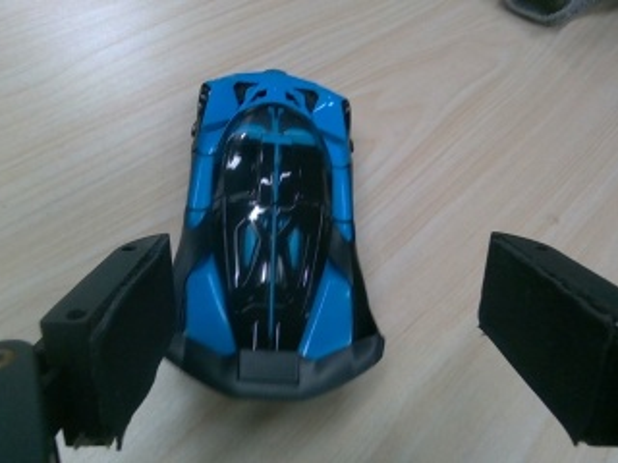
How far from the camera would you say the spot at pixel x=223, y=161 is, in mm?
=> 155 mm.
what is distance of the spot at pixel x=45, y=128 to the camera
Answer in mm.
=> 180 mm.
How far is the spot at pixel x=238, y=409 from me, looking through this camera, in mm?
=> 140 mm.
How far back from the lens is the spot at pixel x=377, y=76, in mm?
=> 238 mm.
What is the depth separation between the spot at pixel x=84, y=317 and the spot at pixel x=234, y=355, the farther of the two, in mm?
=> 56 mm.
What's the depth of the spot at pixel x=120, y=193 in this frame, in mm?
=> 171 mm.
